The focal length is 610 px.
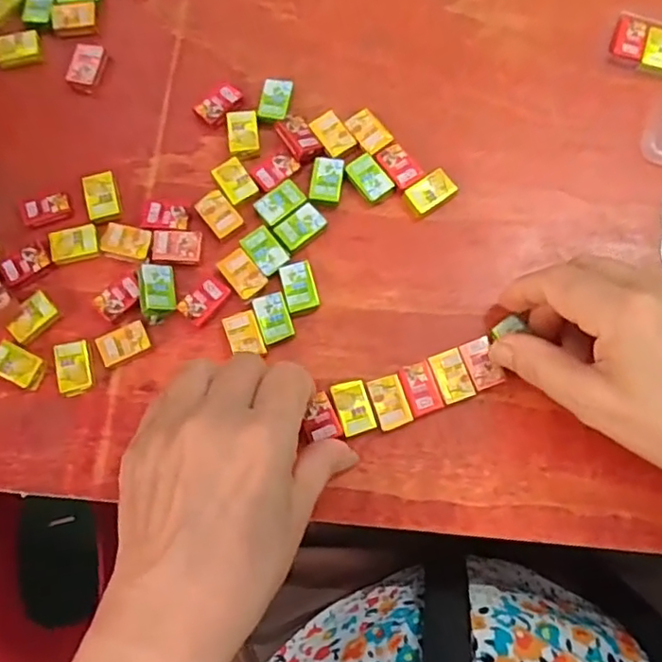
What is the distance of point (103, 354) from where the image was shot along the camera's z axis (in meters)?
0.309

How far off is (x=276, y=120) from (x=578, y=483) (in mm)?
249

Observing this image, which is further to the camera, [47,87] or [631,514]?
[47,87]

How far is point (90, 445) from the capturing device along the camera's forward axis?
305 millimetres

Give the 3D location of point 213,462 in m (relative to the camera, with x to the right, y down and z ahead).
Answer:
(-0.043, 0.048, 0.219)

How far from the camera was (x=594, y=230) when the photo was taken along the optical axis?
33.4cm

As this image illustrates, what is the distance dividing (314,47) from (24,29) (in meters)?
0.171

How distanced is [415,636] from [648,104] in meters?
0.319

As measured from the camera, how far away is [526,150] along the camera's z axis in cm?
34.3

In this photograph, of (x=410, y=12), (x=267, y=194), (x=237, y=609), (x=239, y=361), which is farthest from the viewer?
(x=410, y=12)

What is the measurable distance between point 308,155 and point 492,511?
20.9 centimetres

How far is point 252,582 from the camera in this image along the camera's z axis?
221 millimetres

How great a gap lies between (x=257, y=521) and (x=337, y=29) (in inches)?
11.32

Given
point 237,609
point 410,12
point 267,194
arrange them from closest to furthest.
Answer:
point 237,609, point 267,194, point 410,12

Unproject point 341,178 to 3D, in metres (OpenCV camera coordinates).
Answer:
(0.006, -0.084, 0.334)

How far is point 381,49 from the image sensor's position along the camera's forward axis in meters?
0.360

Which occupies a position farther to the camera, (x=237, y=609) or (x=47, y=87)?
(x=47, y=87)

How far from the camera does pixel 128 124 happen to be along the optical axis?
350mm

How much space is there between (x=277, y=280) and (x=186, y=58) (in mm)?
151

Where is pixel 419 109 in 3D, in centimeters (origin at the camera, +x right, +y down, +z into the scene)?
(5.1, -12.8, 34.9)

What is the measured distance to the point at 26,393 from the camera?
31.6 centimetres

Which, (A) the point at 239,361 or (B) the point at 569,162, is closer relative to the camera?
(A) the point at 239,361

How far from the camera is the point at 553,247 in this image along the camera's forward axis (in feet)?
1.085
